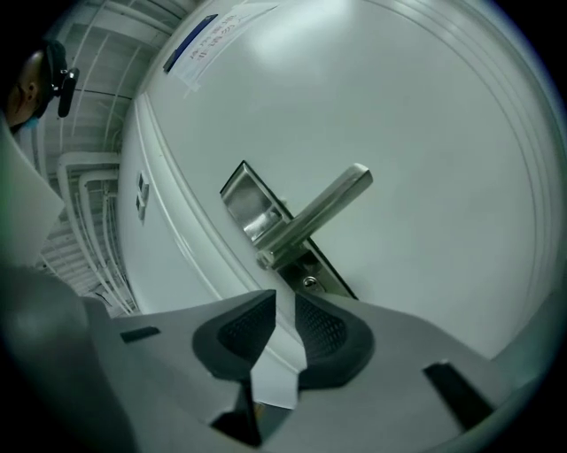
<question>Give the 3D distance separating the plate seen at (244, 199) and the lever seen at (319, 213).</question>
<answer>About 12.4 cm.</answer>
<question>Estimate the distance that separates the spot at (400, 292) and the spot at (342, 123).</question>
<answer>It comes to 23.5 cm.</answer>
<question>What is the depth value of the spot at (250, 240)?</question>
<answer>It's roughly 20.8 cm from the lens.</answer>
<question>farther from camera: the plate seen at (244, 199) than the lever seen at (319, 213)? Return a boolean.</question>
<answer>true</answer>
